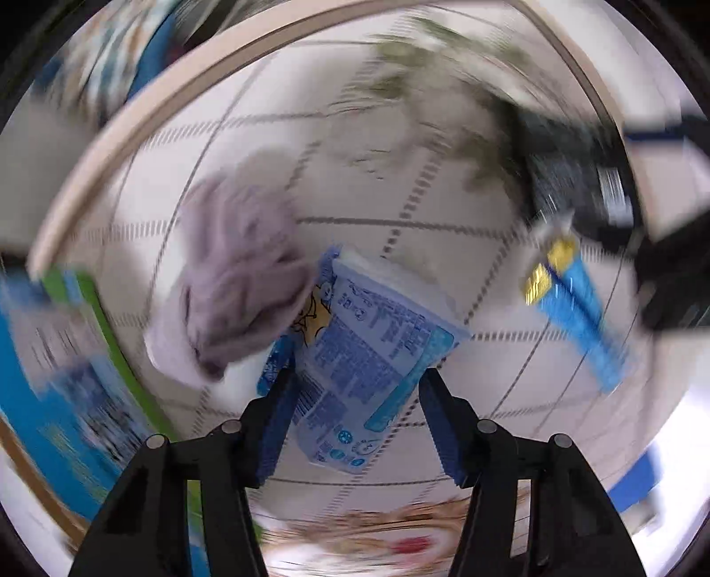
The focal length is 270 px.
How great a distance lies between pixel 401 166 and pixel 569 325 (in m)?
0.128

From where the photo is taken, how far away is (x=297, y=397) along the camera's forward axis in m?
0.108

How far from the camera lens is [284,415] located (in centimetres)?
9.1

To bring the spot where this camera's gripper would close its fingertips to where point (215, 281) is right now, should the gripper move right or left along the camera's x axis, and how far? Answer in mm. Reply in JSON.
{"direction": "left", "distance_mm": 48}

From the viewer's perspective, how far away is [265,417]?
0.256 feet

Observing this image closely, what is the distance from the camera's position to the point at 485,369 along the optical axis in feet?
0.423

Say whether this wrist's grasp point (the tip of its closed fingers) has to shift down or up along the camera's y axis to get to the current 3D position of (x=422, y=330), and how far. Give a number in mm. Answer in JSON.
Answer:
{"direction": "up", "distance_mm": 24}

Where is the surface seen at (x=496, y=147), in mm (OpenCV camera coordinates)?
(69, -77, 106)

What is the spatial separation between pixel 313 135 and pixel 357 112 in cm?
2.3

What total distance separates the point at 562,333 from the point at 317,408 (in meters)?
0.142

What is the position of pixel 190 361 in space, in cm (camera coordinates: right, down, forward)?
(-6.0, 2.2, 8.4)

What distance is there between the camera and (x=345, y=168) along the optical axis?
0.108 meters

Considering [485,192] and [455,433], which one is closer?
[455,433]

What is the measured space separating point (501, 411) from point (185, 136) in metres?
0.233

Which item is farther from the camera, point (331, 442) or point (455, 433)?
point (331, 442)

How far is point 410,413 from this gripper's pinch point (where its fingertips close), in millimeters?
37

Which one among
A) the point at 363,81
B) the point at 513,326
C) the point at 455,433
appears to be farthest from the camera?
the point at 513,326

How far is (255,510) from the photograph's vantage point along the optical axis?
0.151m

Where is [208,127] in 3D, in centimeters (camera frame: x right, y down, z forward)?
(-7.4, -8.7, 10.1)

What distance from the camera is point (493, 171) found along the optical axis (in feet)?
0.358

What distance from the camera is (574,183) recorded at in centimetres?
8.7

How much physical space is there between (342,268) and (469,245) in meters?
0.059

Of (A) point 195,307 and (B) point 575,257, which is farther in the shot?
(B) point 575,257

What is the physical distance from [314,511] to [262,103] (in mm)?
250

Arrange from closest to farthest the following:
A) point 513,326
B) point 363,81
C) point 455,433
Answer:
1. point 455,433
2. point 363,81
3. point 513,326

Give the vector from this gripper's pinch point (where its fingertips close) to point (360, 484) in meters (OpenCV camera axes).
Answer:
(0.003, 0.080, 0.013)

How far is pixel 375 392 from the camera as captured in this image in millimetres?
99
